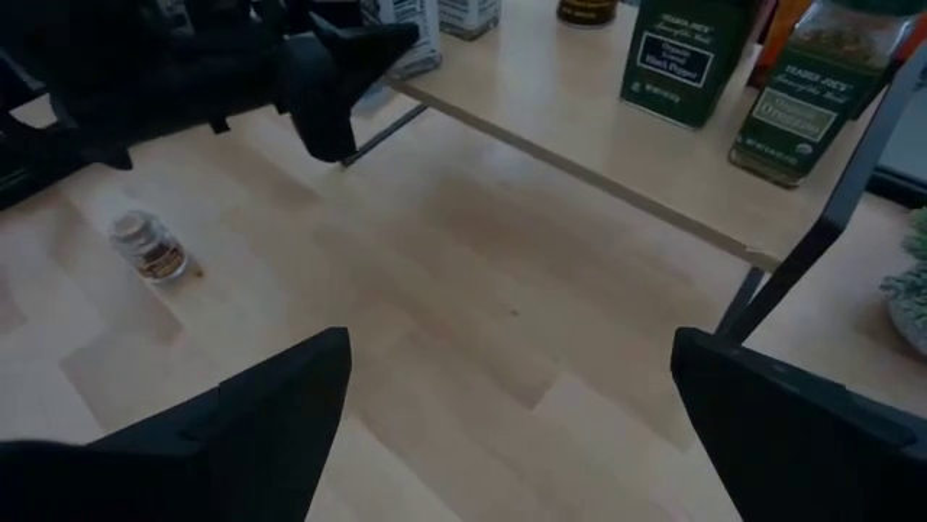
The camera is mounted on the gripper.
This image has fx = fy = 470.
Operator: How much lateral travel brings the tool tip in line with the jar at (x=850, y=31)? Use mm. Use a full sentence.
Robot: Measured sideways from the fingers, the position of the jar at (x=850, y=31) is 159 mm to the right.
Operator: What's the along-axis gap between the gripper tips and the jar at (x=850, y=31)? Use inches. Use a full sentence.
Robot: Measured along the approach axis, the fingertips are short of the jar at (x=850, y=31) by 5.3 in.
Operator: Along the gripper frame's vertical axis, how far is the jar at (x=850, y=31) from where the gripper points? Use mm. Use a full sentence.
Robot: The up/down move of the end effector in its own frame that lines it up with the jar at (x=850, y=31) is 79 mm up.
